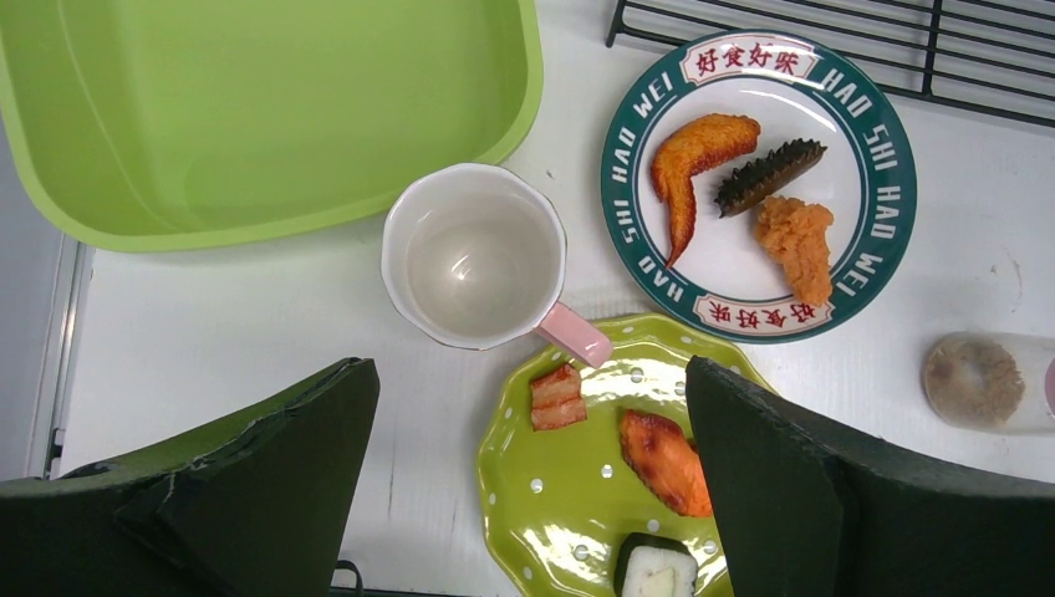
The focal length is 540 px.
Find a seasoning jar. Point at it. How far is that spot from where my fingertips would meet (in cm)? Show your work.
Where the fingertips would meet: at (529, 371), depth ≈ 14.9 cm
Seasoning jar: at (987, 370), depth ≈ 31.1 cm
Ahead = object depth - fingertip depth = 31.1 - 14.9 = 16.2 cm
Right of the fingertips ≈ 26.6 cm
Down from the fingertips ≈ 2.0 cm
Straight-line distance = sqrt(ahead^2 + right^2 + down^2) = sqrt(16.2^2 + 26.6^2 + 2.0^2) = 31.2 cm
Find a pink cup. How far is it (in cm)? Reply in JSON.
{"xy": [474, 245], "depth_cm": 33.1}
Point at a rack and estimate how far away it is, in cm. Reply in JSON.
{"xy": [954, 52], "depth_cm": 36.5}
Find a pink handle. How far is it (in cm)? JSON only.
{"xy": [565, 328], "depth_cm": 25.0}
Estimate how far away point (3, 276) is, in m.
0.34
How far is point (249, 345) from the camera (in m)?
0.35
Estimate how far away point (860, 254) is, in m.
0.34
